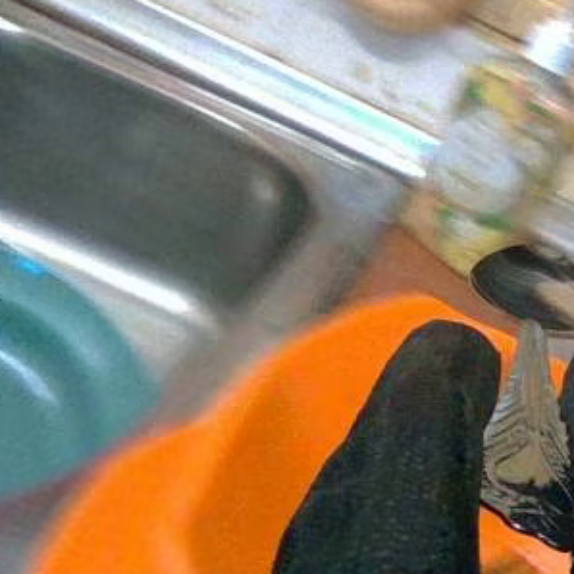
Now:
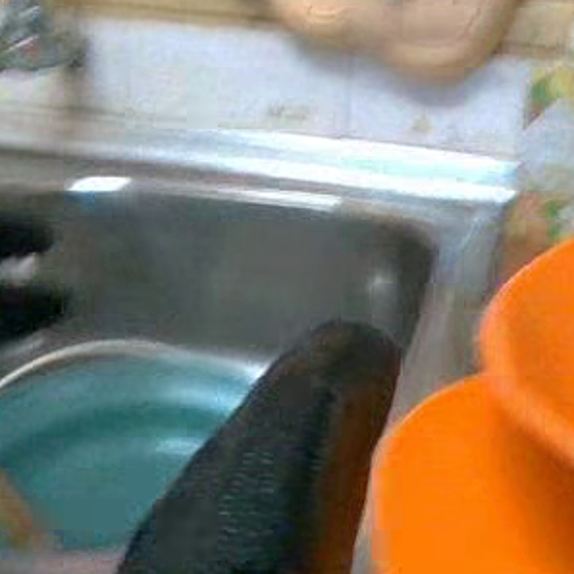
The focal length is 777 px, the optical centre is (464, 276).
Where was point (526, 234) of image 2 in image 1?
[416, 229]
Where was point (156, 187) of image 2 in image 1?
[54, 47]
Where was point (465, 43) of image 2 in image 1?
[426, 2]
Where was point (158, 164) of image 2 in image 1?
[67, 17]
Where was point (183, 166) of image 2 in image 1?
[96, 30]
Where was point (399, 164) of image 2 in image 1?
[323, 104]
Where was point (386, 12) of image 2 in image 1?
out of view
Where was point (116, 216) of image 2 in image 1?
[2, 63]
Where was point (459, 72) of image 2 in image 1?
[412, 30]
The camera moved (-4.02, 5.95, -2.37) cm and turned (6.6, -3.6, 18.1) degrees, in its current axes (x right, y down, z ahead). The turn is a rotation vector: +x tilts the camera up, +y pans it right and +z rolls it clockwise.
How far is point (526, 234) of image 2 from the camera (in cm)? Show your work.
In image 1: (416, 229)
Lens distortion: small
Without the rotation = (416, 229) rotated by (-6.6, 3.6, -18.1) degrees = (466, 327)
Disparity in y = 327 - 234 = 93 px
Pixels from centre = 327 - 276 = 51 px
Depth = (focal length * move down - pixels from centre * move ahead) / disparity = (777 * 5.95 - 51 * (-2.37)) / 93 = (4623.15 - (-120.87)) / 93 = 4744.02 / 93 = 51.0 cm
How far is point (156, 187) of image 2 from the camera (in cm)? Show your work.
In image 1: (54, 47)
Lens distortion: small
Without the rotation = (54, 47) rotated by (-6.6, 3.6, -18.1) degrees = (86, 269)
Disparity in y = 269 - 187 = 82 px
Pixels from centre = 269 - 276 = -7 px
Depth = (focal length * move down - pixels from centre * move ahead) / disparity = (777 * 5.95 - (-7) * (-2.37)) / 82 = (4623.15 - 16.59) / 82 = 4606.56 / 82 = 56.2 cm
